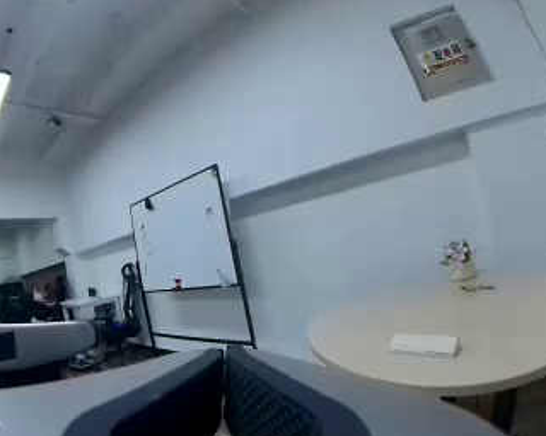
(1) Checking: how far is the wall box seen at column 439, row 50 from my camera right now? Give it in feet. Round it.
Solution: 4
(2) From where this photo was taken, how far away is pixel column 253, row 70? Give it in feet. Round it.
Solution: 6
(3) Compute the depth of pixel column 50, row 275 in camera coordinates. Give it in feet. Round it.
Solution: 13
(4) In this image, which is closer: pixel column 388, row 246 or pixel column 173, row 172?
Solution: pixel column 388, row 246
(5) Next: pixel column 449, row 346 or pixel column 214, row 113, which is closer to the camera?
Solution: pixel column 449, row 346
(6) Find the depth of pixel column 46, row 43. Give it in feet. Round it.
Solution: 6
